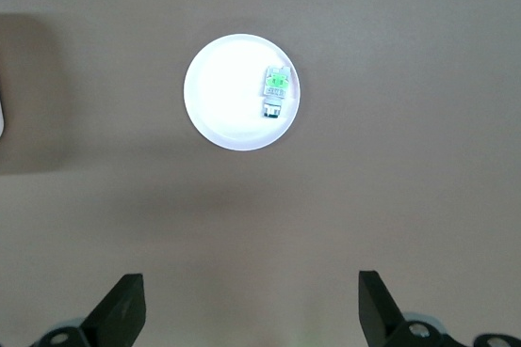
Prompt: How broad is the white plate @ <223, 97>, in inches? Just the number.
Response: 7.2

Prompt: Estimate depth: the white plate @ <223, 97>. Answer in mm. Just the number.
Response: 592

